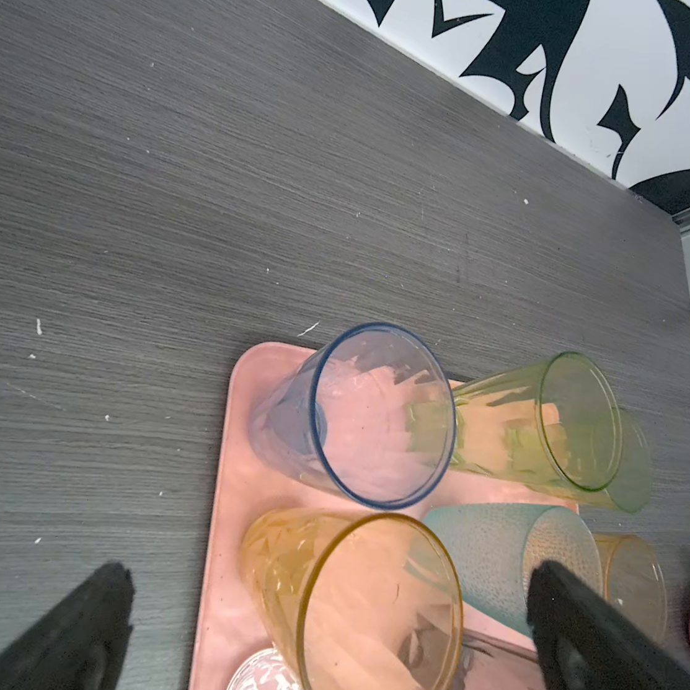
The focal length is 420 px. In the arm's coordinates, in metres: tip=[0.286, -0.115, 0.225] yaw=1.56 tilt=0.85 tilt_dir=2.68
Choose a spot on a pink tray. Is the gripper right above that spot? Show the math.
Pink tray: at (256, 489)
Spot straight below the gripper: (178, 518)
Offset right in the image ~ 0.052 m
Offset up in the image ~ 0.017 m
Image right, in the arm's axes = (cos(yaw), sin(yaw)) = (cos(1.56), sin(1.56)) = (0.011, 1.000)
Image up, in the arm's axes = (-sin(yaw), cos(yaw)) = (-1.000, 0.011)
Move = offset right * image right + offset up * image up = 0.052 * (0.011, 1.000) + 0.017 * (-1.000, 0.011) = (-0.016, 0.052) m
Goal = tip + move = (0.286, -0.115) + (-0.016, 0.052) = (0.270, -0.063) m
Length of the move = sqrt((-0.016)**2 + 0.052**2) = 0.054 m
Lined up (within 0.02 m)? 0.054 >= 0.02, so no
